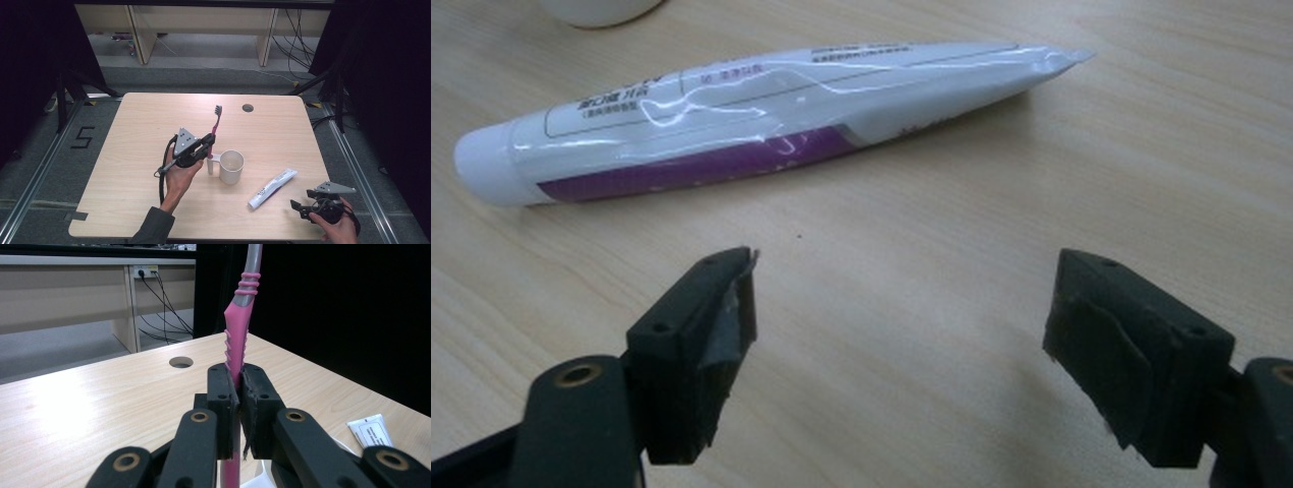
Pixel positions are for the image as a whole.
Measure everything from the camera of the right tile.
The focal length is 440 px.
**Question:** How long is the toothpaste tube at (737, 112), as best you can tell? Answer in inches.
**Answer:** About 7.9in.

**Question:** How far off is the toothpaste tube at (737, 112) from whoever took this picture? Answer in inches.
**Answer:** Around 5.7in.

**Question:** How wide is the toothpaste tube at (737, 112) where the fingers would close on it? Answer in inches.
**Answer:** Around 1.4in across.

